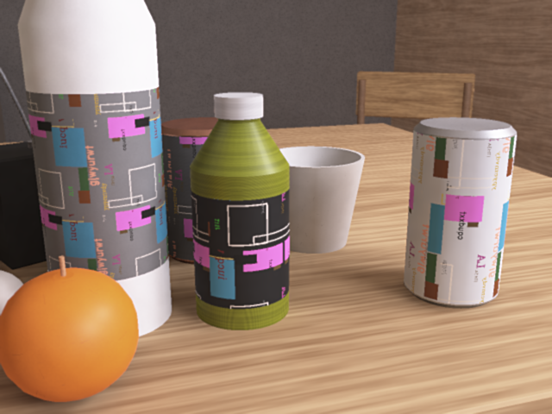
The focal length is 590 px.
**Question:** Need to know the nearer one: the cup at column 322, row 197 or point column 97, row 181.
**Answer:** Point column 97, row 181.

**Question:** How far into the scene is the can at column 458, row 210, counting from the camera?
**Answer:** Roughly 382 millimeters.

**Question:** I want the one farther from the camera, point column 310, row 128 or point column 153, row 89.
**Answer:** Point column 310, row 128.

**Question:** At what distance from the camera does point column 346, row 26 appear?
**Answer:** Roughly 3729 millimeters.

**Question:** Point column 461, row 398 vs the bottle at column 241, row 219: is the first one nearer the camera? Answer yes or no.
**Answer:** Yes.

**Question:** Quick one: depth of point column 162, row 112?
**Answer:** Roughly 3396 millimeters.

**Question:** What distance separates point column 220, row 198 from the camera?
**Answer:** Roughly 353 millimeters.

